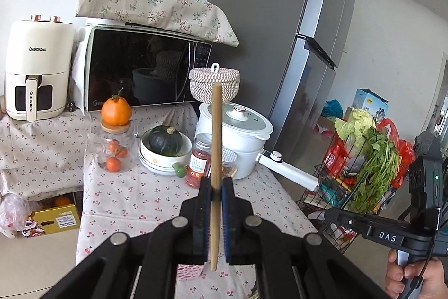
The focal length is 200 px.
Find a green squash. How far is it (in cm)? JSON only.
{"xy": [166, 141], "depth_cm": 53.1}
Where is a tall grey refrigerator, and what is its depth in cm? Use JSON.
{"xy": [291, 30], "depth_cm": 66.3}
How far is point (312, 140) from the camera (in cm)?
217.8
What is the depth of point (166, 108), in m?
0.767
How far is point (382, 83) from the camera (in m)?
1.956
